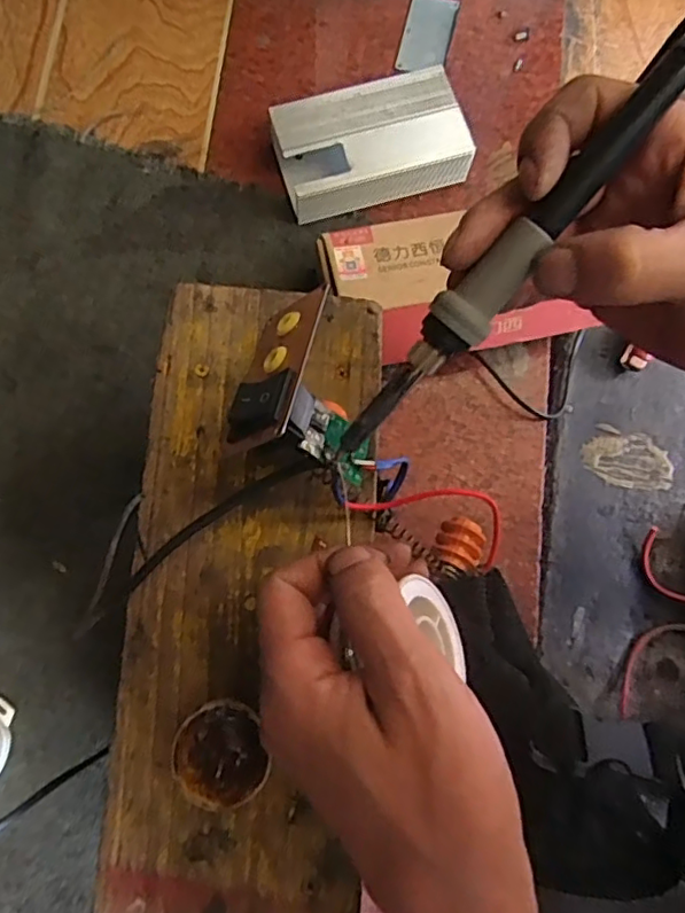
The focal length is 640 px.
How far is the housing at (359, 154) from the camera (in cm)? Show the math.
Edges: (279, 170), (466, 119)
Real size ≈ 15.9 cm
Size in the image = √((466 - 279)² + (170 - 119)²) = 194 px
Depth = focal length · real size / size in the image = 640 · 15.9 / 194 = 52.5 cm
